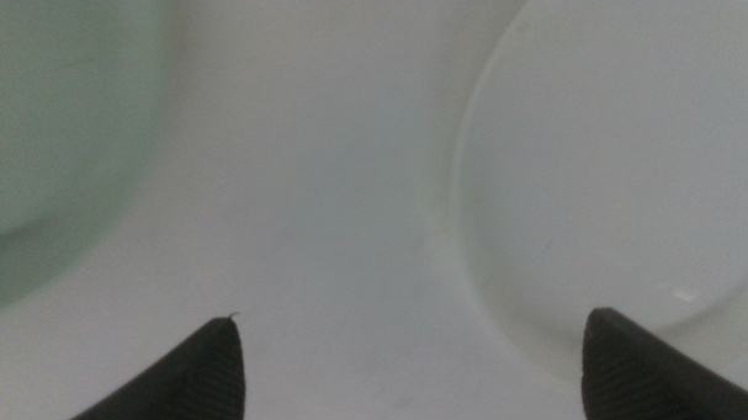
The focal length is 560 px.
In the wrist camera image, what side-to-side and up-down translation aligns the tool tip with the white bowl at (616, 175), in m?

0.083 meters to the right, then 0.003 meters up

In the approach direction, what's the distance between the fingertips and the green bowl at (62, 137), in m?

~0.069 meters

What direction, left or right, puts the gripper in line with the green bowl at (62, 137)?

Left

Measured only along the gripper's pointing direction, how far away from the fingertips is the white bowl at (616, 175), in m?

~0.110 meters

